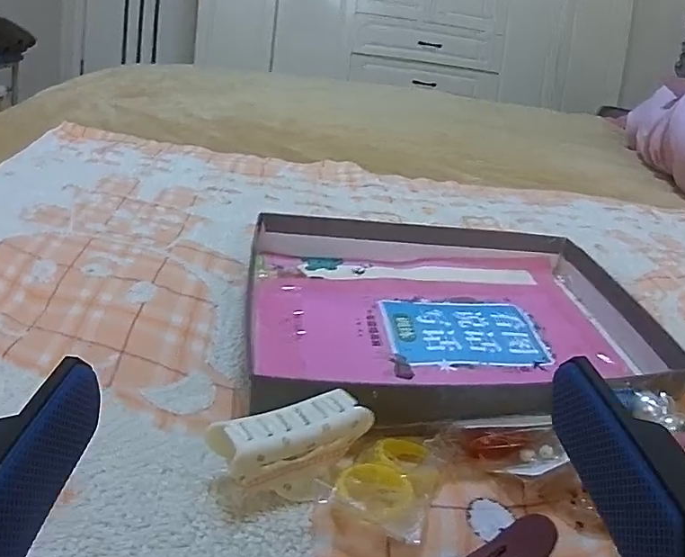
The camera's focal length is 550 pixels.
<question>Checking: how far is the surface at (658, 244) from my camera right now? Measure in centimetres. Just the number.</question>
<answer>65.2</answer>
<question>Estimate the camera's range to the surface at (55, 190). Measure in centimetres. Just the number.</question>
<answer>53.3</answer>
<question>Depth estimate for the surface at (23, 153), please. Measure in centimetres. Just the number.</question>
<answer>62.2</answer>
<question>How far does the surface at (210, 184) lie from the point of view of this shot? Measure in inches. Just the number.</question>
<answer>24.6</answer>
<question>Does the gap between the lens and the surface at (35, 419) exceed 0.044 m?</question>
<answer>Yes</answer>
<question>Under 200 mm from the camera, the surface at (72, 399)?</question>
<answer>Yes</answer>
